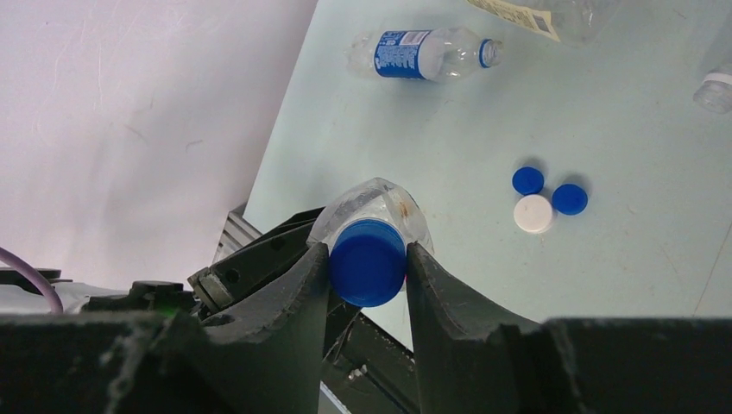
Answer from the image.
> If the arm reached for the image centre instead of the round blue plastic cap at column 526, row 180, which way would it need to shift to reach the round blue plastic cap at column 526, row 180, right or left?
Right.
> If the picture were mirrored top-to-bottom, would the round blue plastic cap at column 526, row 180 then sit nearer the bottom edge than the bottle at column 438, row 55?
No.
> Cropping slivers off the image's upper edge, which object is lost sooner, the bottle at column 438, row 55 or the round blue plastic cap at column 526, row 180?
The bottle.
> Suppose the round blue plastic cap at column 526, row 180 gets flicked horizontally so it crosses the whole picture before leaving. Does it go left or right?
Left.
